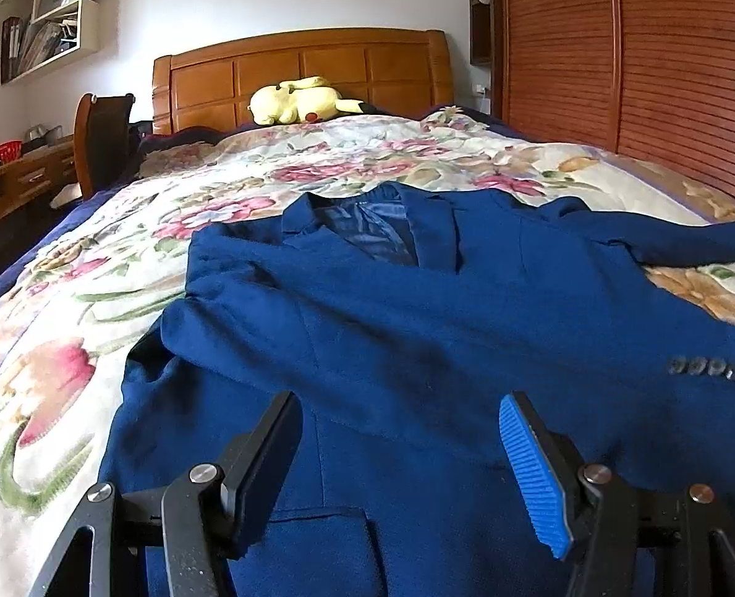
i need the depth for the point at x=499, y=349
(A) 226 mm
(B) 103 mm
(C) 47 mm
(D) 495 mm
(A) 226 mm
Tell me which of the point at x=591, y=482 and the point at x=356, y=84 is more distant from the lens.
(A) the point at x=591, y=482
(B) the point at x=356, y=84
(B) the point at x=356, y=84
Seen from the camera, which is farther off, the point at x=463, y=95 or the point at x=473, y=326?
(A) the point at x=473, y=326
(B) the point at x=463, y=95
(B) the point at x=463, y=95
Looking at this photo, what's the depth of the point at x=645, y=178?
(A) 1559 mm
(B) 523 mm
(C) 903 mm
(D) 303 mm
(B) 523 mm
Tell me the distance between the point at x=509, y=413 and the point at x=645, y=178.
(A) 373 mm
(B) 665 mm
(B) 665 mm
